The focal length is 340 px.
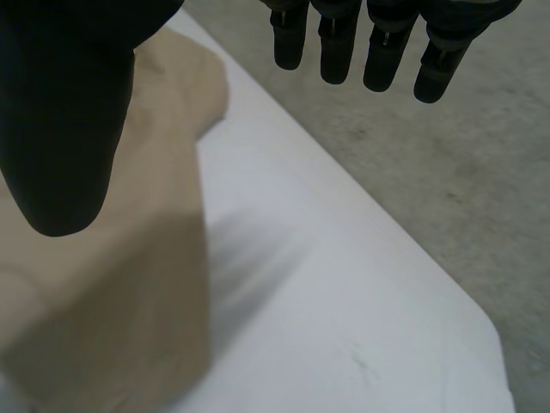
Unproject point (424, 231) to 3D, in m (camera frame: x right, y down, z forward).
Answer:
(0.296, 0.053, 0.654)

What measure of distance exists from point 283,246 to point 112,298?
0.652 feet

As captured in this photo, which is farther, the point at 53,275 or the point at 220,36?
the point at 220,36

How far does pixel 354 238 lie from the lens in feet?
1.672

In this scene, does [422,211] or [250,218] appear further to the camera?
[422,211]

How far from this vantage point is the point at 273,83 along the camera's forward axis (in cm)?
71.2

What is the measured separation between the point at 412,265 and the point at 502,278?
0.607 ft

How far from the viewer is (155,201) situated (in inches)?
12.41

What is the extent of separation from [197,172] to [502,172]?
0.508 meters

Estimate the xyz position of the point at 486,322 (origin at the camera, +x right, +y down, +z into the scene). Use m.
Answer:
(0.392, 0.216, 0.613)

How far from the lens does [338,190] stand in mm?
595

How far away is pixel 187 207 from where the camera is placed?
1.105 feet

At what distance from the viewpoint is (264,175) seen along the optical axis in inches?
18.54

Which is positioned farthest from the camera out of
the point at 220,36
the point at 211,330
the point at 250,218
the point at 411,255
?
the point at 220,36

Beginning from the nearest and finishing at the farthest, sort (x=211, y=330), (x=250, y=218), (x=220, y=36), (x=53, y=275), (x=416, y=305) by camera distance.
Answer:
(x=53, y=275) < (x=211, y=330) < (x=250, y=218) < (x=416, y=305) < (x=220, y=36)

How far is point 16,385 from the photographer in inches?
6.95

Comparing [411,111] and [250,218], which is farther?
[411,111]

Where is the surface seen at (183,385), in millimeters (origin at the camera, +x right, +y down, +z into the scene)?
(-59, 121, 224)

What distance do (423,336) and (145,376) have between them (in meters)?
0.367

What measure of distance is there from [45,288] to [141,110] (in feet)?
0.767

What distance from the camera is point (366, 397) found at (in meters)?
0.312

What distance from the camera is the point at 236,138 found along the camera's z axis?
19.44 inches

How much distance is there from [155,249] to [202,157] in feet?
0.513
